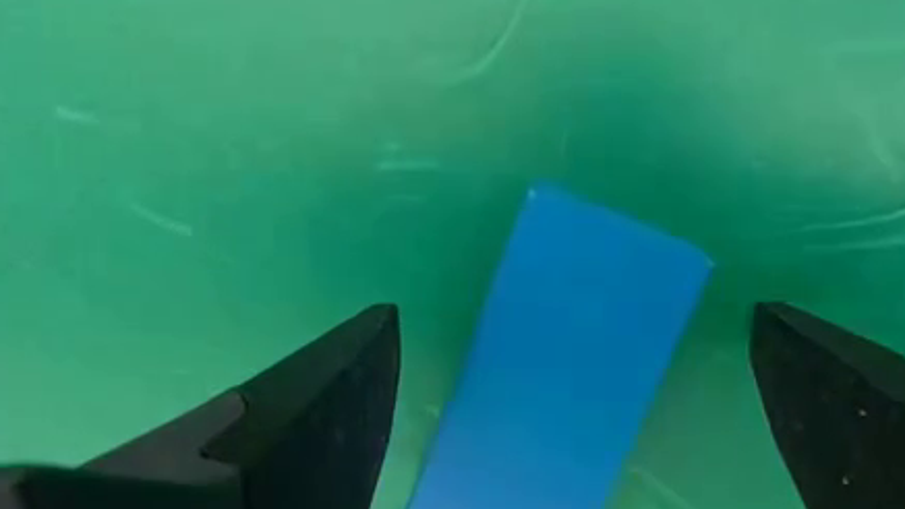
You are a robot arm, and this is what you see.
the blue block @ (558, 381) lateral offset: 2 mm left
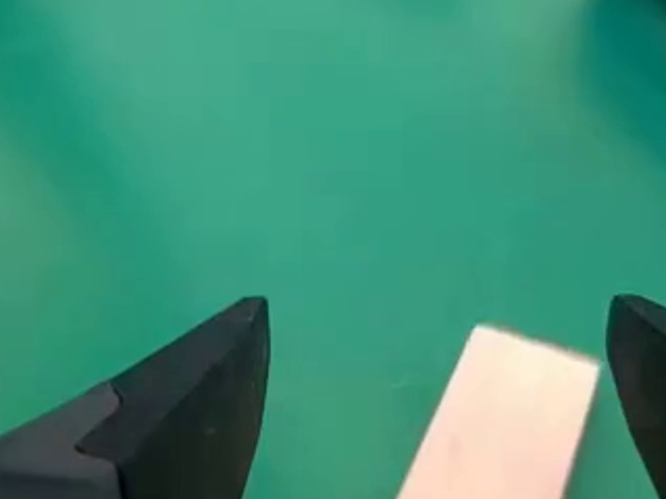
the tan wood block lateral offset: 13 mm right
